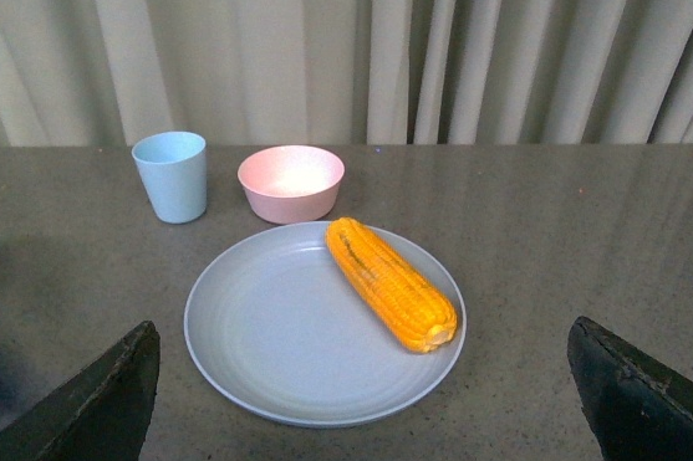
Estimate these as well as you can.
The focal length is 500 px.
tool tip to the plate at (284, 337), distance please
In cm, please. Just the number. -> 31
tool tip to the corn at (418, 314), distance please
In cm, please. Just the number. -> 28
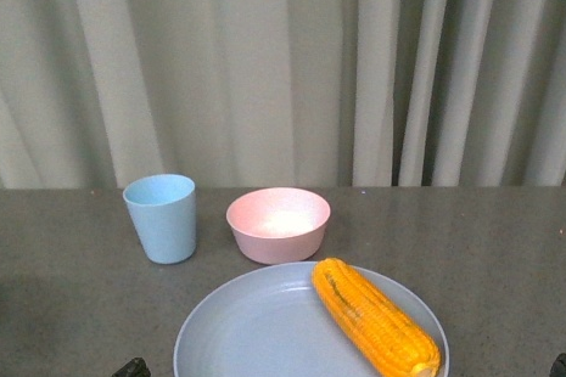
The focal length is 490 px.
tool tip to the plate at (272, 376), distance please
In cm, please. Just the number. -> 31
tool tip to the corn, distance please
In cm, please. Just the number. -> 28
